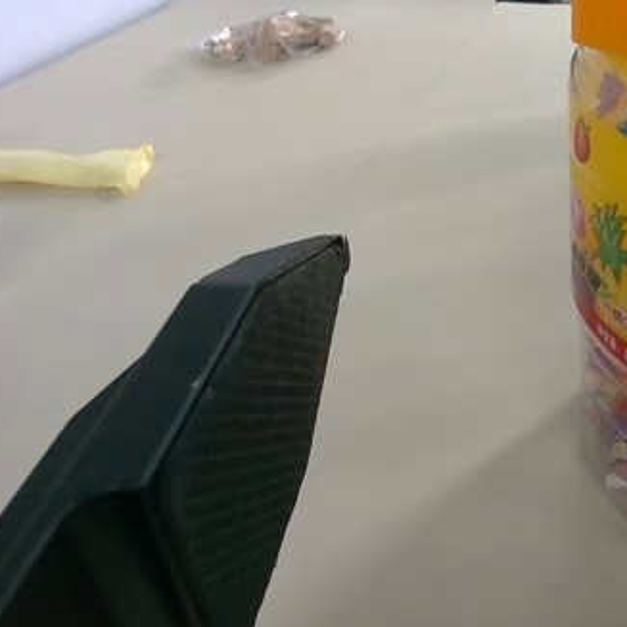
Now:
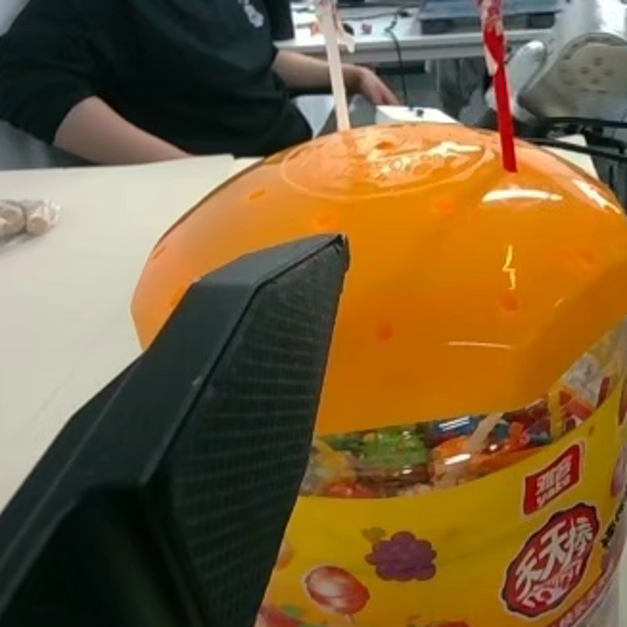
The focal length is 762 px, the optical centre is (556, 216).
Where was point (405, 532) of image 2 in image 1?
out of view
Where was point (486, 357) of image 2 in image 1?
out of view
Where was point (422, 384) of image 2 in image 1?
out of view
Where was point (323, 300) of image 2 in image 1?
on the gripper
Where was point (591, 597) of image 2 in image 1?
out of view
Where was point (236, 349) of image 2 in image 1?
on the gripper
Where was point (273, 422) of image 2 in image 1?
on the gripper
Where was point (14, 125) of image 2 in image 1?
out of view
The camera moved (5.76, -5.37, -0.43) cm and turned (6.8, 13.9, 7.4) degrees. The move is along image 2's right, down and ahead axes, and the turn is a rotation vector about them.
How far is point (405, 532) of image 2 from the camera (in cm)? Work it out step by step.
Match in image 1: out of view, so can't triangulate
Depth: about 17.0 cm
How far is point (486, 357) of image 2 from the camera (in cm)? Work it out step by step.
Match in image 1: out of view, so can't triangulate
Depth: about 15.7 cm
